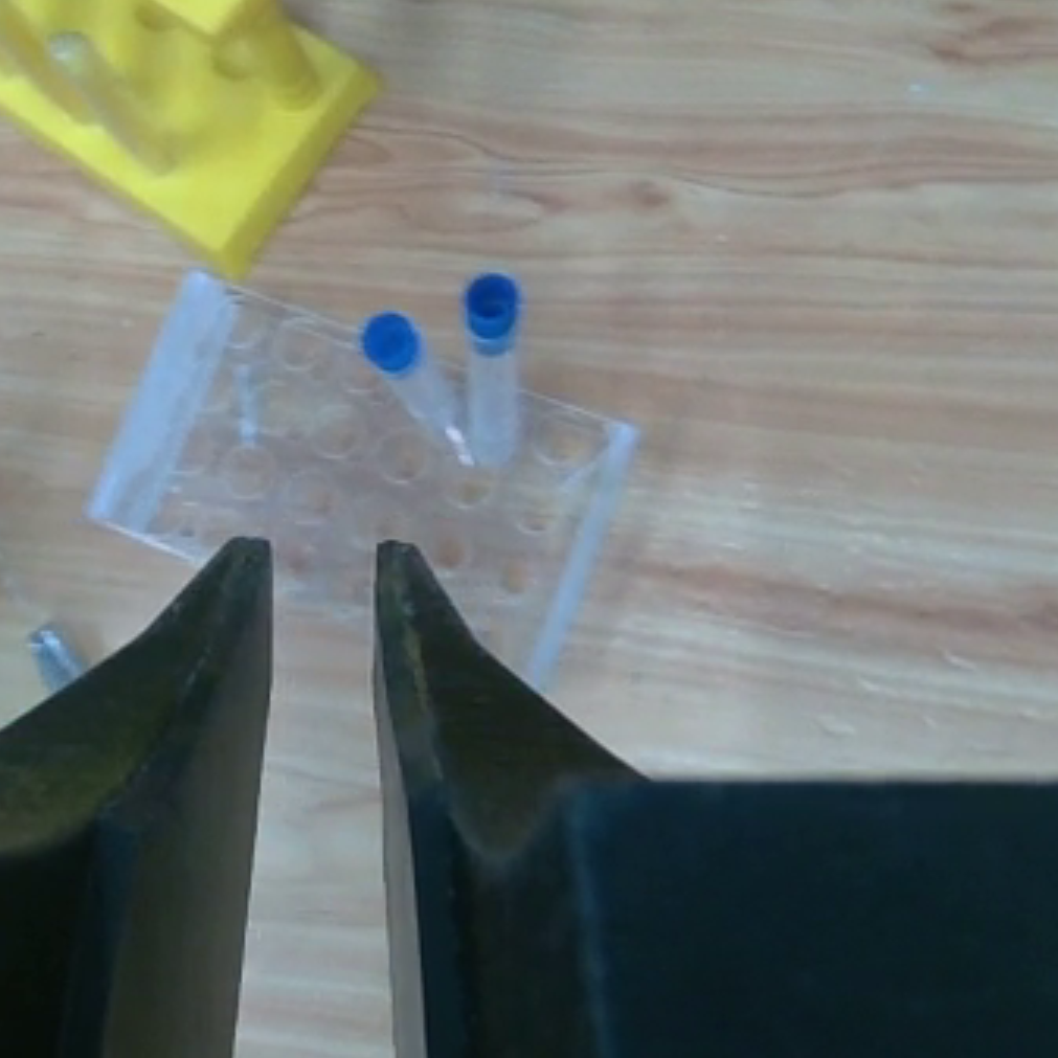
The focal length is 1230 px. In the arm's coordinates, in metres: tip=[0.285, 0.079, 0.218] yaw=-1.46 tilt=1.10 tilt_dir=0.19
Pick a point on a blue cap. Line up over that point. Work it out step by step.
Blue cap: at (491, 299)
Where the gripper would land: (464, 643)
Offset right in the image ≈ 0.015 m
Offset up in the image ≈ 0.073 m
Image right, in the arm's axes = (cos(yaw), sin(yaw)) = (cos(-1.46), sin(-1.46)) = (0.111, -0.994)
Image up, in the arm's axes = (-sin(yaw), cos(yaw)) = (0.994, 0.111)
Move = offset right × image right + offset up × image up = 0.015 × (0.111, -0.994) + 0.073 × (0.994, 0.111) = (0.074, -0.007) m
Goal = tip + move = (0.285, 0.079) + (0.074, -0.007) = (0.359, 0.072) m
Distance to move = √(0.074² + (-0.007)²) = 0.074 m
Lined up already (within 0.02 m)? 0.074 ≥ 0.02, so no
